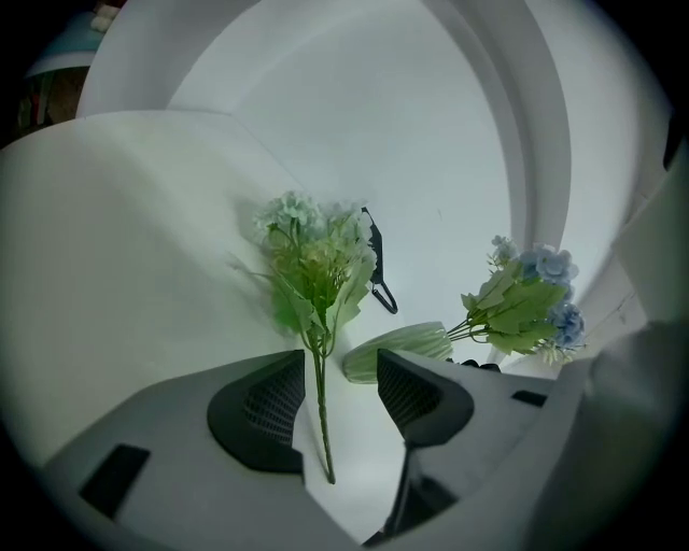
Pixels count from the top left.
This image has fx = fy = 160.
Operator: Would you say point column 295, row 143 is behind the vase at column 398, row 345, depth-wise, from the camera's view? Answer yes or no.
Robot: yes
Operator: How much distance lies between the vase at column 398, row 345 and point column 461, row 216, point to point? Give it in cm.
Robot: It's about 51.5cm.
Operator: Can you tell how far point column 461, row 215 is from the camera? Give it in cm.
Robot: It's roughly 44.7cm from the lens.
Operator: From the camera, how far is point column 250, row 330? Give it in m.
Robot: About 0.115m from the camera.
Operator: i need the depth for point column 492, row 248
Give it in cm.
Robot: About 53.2cm.
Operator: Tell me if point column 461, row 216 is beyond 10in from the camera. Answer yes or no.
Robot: yes
